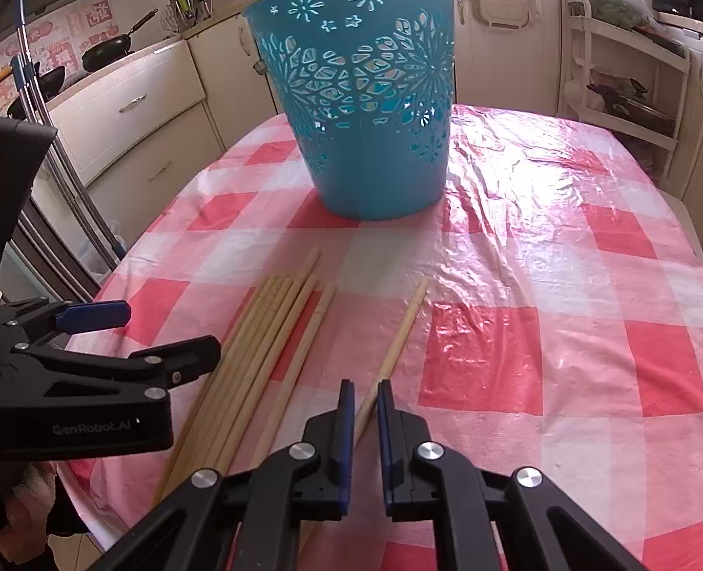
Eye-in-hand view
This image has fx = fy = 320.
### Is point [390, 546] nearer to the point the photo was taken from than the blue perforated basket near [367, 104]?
yes

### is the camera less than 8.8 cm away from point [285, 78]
no

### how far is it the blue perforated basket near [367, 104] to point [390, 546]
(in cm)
Around 19.8 cm, point to point.

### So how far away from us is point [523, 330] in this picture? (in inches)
Point [523, 330] sits about 5.3 in away.

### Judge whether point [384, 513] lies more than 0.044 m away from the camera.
yes

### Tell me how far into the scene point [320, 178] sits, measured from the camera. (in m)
Maybe 0.207 m.

